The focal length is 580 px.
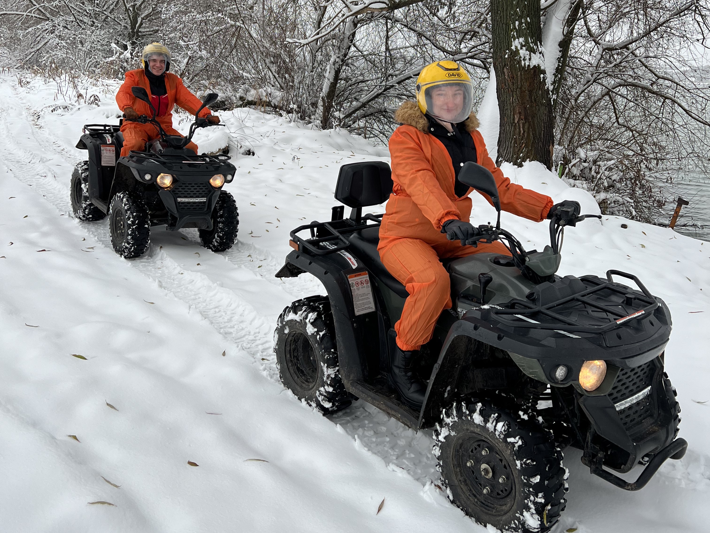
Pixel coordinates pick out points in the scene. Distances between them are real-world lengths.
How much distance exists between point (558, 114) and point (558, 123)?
15cm

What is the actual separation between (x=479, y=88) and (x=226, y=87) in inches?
227

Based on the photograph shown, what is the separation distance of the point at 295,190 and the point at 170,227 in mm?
2601

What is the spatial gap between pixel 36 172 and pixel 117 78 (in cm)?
1057

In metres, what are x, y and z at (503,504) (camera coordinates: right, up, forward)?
(0.61, -0.98, 2.37)

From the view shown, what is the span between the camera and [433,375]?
8.23 ft

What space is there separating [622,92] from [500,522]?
9.63m

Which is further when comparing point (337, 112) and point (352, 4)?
point (337, 112)

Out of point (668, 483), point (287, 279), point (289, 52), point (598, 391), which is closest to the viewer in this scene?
point (598, 391)

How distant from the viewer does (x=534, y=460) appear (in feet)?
7.23

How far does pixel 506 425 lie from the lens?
226 cm

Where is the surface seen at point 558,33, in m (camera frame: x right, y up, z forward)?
(2.67, 3.05, 7.57)

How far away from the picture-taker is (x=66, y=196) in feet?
23.1

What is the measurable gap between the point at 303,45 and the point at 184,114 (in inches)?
156

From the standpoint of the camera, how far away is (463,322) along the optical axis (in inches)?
90.8

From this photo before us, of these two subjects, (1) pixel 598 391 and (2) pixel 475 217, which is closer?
(1) pixel 598 391

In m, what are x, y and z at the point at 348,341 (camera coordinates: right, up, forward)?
(-0.03, -0.39, 3.04)

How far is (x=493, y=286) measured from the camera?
8.21 feet

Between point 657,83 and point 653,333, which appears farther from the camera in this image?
point 657,83

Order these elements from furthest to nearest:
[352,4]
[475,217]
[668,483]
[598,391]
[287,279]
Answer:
[352,4] > [475,217] > [287,279] > [668,483] > [598,391]

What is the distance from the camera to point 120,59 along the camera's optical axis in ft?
57.3

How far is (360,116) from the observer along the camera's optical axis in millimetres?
12867

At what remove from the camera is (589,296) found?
237 centimetres
